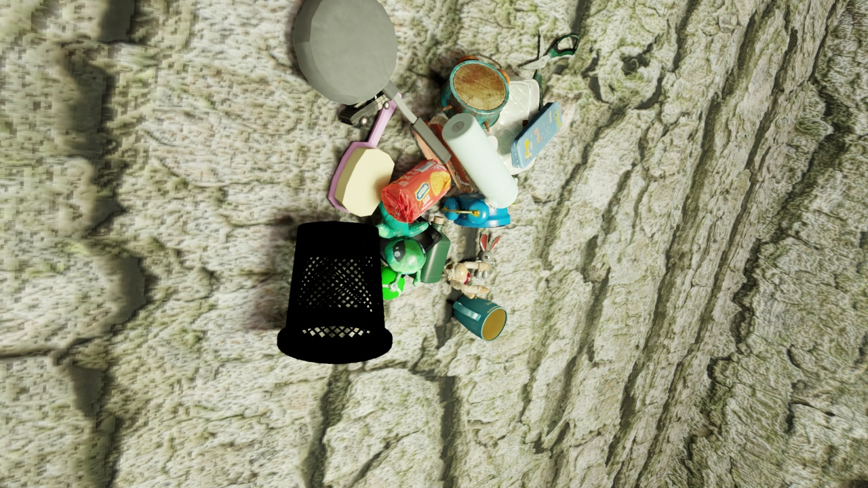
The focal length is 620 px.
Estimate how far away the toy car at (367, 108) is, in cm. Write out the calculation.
Edge pixels: (347, 124), (381, 91)
Real size across the line of sight ~ 7.9 cm
Size in the image = sqrt((381 - 347)**2 + (124 - 91)**2) = 47 px
Depth = focal length * real size / size in the image = 620 * 7.9 / 47 = 104.2 cm
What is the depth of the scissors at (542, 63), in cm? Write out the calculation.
Edge pixels: (579, 39), (538, 107)
Real size across the line of sight ~ 17.2 cm
Size in the image = sqrt((579 - 538)**2 + (107 - 39)**2) = 79 px
Depth = focal length * real size / size in the image = 620 * 17.2 / 79 = 135.0 cm
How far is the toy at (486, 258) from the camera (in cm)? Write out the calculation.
Edge pixels: (490, 233), (480, 278)
Real size across the line of sight ~ 10.5 cm
Size in the image = sqrt((490 - 480)**2 + (278 - 233)**2) = 46 px
Depth = focal length * real size / size in the image = 620 * 10.5 / 46 = 141.5 cm
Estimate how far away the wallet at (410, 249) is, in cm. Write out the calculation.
Edge pixels: (381, 208), (440, 240)
Real size across the line of sight ~ 12.7 cm
Size in the image = sqrt((440 - 381)**2 + (240 - 208)**2) = 67 px
Depth = focal length * real size / size in the image = 620 * 12.7 / 67 = 117.5 cm
